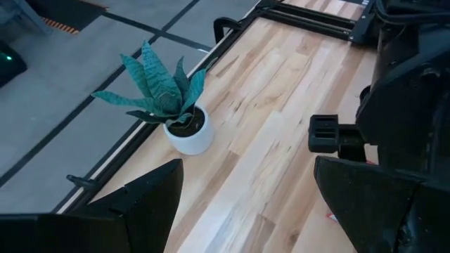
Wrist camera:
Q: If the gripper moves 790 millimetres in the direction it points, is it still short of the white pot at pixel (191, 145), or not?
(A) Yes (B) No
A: B
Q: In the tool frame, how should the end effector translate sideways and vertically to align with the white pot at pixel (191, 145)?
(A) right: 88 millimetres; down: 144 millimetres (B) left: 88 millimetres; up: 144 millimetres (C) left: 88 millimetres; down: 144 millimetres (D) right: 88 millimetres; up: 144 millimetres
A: C
